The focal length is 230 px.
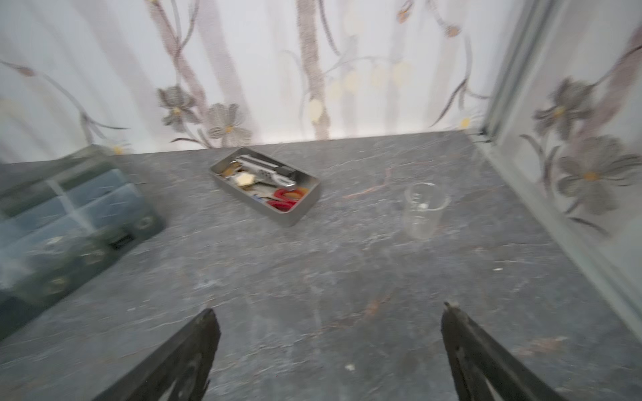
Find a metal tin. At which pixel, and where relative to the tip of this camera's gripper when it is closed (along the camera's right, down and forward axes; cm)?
(266, 186), offset (-11.1, -6.1, 31.1)

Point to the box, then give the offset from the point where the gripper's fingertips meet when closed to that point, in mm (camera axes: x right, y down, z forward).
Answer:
(69, 226), offset (-355, -7, 215)

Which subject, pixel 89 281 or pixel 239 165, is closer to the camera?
pixel 89 281

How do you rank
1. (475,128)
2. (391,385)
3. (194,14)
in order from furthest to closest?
(475,128) > (194,14) > (391,385)

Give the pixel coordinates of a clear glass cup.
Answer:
(423, 208)

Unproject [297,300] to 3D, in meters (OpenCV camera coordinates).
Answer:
(-0.037, 0.118, 0.263)

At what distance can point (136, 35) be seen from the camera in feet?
1.369

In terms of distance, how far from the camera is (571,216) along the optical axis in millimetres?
364

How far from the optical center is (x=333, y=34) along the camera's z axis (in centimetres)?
42.5

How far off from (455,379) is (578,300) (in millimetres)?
276

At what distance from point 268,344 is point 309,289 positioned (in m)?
0.066

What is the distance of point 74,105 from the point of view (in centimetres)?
49.0

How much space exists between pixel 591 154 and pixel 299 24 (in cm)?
50.7

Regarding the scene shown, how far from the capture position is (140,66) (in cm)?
44.8

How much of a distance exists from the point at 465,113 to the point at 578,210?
0.266 m

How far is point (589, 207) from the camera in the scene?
13.36 inches

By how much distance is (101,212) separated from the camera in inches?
13.06

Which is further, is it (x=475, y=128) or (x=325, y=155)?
(x=475, y=128)

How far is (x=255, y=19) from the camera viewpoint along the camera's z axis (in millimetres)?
408

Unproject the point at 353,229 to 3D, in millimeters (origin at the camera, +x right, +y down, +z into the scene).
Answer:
(36, 50, 329)
